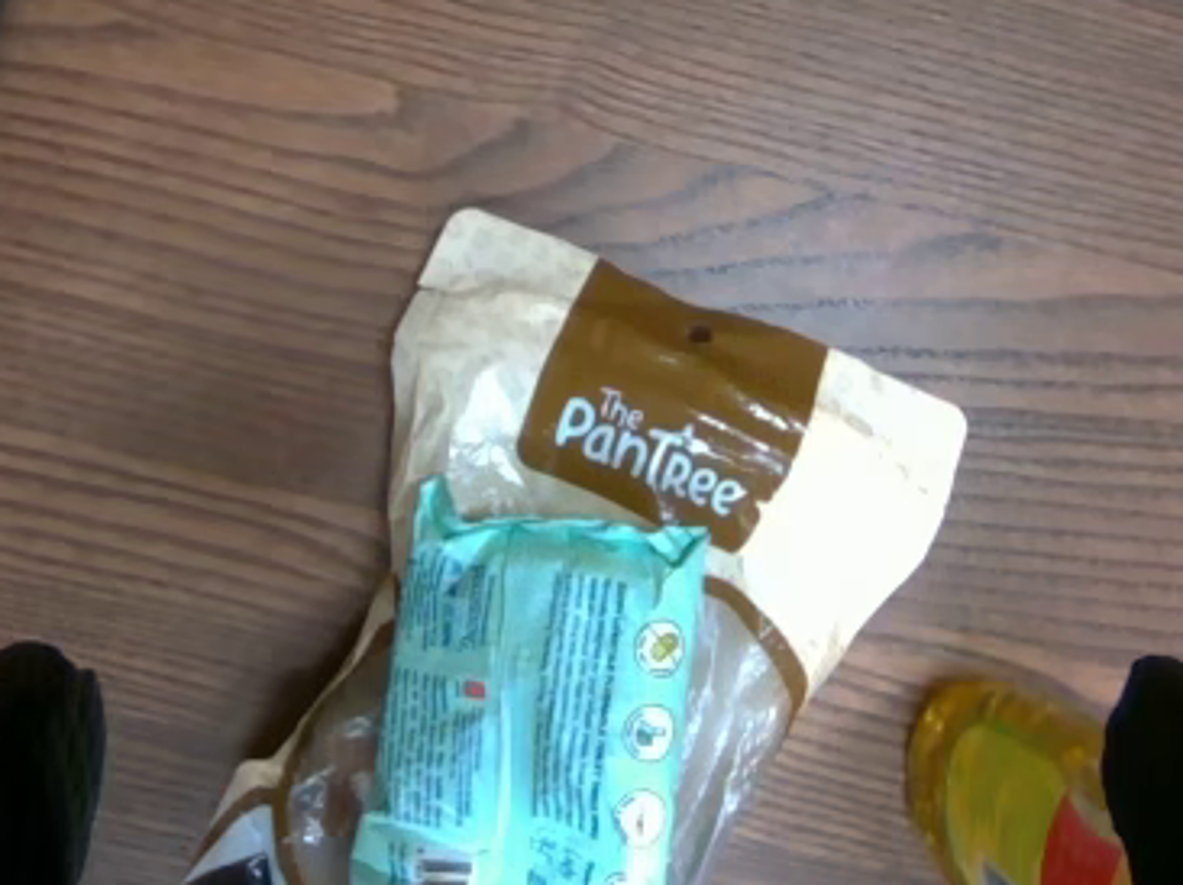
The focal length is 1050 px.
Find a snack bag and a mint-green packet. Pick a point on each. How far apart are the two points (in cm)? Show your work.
Snack bag: at (606, 402), depth ≈ 27.1 cm
Mint-green packet: at (522, 818), depth ≈ 24.6 cm
Gap in the image plane ≈ 9.8 cm
Depth gap = 27.1 - 24.6 = 2.5 cm
Distance = √(gap in the image plane² + depth gap²) = √(9.8² + 2.5²) = 10.1 cm
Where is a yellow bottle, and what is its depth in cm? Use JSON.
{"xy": [1003, 763], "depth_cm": 26.2}
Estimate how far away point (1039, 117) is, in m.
0.32
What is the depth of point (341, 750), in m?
0.26
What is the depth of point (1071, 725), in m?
0.27
